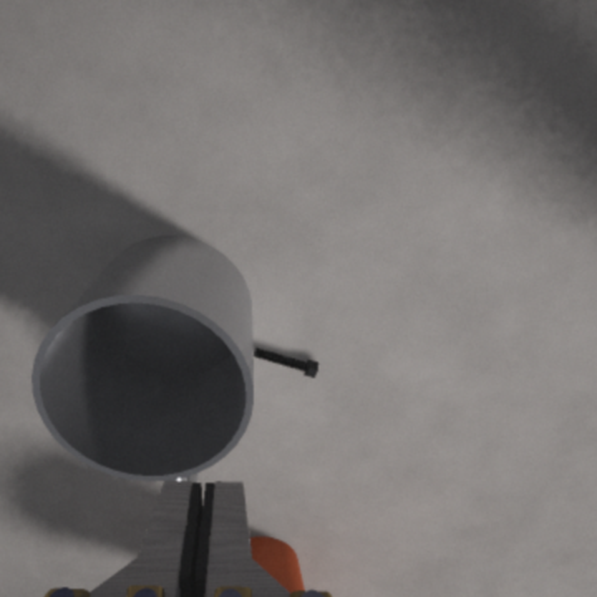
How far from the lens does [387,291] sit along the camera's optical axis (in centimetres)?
24.9

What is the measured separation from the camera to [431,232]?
0.24 meters

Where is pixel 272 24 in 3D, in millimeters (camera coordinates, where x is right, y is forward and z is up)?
(-12, 193, 119)

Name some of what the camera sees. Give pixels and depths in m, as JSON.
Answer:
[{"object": "mug", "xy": [151, 364], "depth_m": 0.248}, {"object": "bolt", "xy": [289, 362], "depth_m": 0.253}]

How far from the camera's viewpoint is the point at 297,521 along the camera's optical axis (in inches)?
12.22

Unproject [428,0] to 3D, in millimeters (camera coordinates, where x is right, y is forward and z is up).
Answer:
(55, 198, 127)

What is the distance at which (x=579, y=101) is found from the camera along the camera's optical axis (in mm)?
222

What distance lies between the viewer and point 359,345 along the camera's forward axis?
261 mm

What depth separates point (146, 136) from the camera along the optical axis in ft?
0.67

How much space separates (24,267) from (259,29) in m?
0.17

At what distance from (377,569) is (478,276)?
225mm

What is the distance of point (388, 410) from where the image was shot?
0.28 meters

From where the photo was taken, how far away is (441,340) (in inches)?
10.44
